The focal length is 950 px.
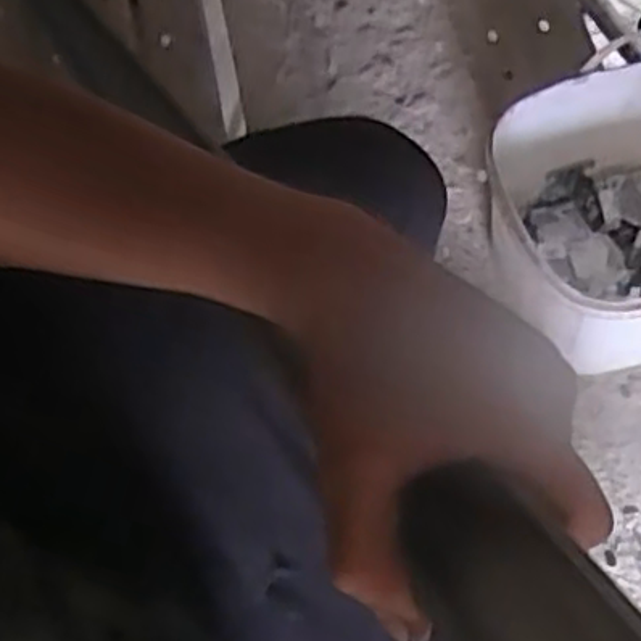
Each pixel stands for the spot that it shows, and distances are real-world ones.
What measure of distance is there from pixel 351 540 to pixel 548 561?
59 millimetres

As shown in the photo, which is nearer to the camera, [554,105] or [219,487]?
[219,487]

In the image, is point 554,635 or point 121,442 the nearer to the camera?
point 554,635

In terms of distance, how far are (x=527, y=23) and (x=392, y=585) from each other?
939 mm

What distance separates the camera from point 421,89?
1069 mm

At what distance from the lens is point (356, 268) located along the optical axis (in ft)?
1.110

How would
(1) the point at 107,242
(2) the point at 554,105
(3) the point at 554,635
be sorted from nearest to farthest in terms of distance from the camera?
1. (3) the point at 554,635
2. (1) the point at 107,242
3. (2) the point at 554,105

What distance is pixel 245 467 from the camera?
0.537m

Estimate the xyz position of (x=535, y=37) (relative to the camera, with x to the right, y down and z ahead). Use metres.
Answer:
(0.246, -0.324, 1.086)

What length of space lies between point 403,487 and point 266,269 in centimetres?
9.2

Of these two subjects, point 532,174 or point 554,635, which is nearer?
point 554,635

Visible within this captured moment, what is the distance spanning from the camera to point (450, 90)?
1.059m

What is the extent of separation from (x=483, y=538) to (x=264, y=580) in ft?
0.865

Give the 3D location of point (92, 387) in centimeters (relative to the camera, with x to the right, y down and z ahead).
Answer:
(-12.7, 3.7, 53.6)

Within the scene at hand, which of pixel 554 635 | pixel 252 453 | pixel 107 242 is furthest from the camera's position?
pixel 252 453

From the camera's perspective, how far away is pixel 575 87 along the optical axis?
2.726ft

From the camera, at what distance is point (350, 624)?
0.537m

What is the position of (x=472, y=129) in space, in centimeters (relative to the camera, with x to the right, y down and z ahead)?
(16.3, -20.5, 101.8)

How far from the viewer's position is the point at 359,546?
29.6 cm

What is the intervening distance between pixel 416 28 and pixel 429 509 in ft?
2.921

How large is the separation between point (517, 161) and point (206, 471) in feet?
1.561

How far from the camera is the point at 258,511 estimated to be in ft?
1.762

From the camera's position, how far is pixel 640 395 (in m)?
0.892
